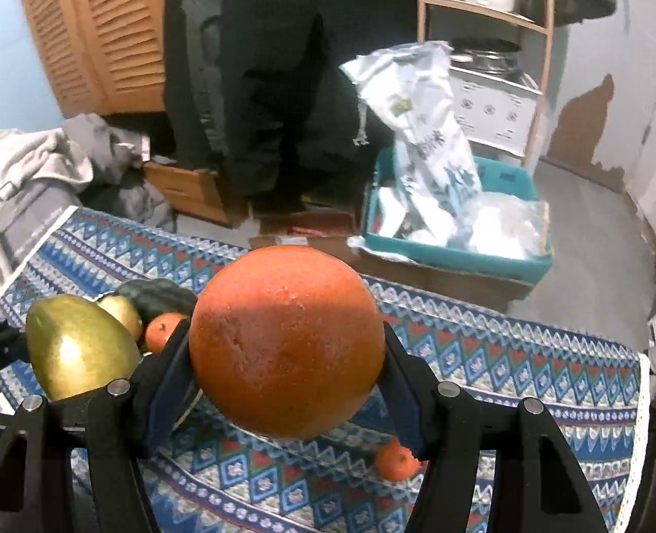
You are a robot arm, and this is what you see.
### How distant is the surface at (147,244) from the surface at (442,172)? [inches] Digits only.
20.1

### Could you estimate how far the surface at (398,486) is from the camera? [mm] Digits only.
271

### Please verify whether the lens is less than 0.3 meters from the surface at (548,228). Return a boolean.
False

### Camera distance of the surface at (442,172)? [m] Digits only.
0.495

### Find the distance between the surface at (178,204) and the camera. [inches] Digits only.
38.3

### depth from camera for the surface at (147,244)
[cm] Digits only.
45.9

